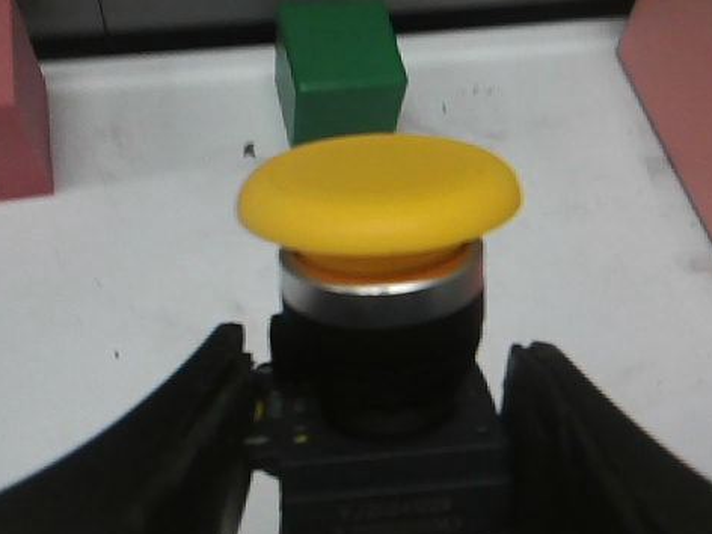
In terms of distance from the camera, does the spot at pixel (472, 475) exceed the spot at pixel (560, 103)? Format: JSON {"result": false}
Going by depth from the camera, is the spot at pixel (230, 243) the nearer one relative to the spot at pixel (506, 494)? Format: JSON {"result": false}
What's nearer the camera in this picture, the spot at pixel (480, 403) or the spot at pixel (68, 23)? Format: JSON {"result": "spot at pixel (480, 403)"}
